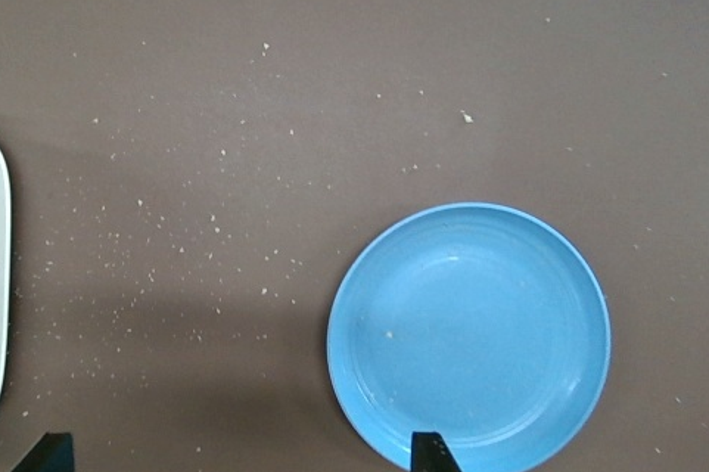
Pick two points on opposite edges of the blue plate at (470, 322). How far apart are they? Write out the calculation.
Physical size: about 19.8 cm
Edge pixels: (331, 312), (606, 368)
Size in pixels = sqrt((606 - 331)^2 + (368 - 312)^2) = 281 px
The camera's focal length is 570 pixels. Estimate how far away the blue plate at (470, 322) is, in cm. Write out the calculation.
Distance from the camera = focal length * physical size / size in pixels = 570 * 19.8 / 281 = 40.2 cm
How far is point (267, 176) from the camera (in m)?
0.415
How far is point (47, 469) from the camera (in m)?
0.133
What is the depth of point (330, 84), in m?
0.412
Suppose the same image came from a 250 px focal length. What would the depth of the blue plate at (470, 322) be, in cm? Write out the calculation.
Distance from the camera = focal length * physical size / size in pixels = 250 * 19.8 / 281 = 17.6 cm
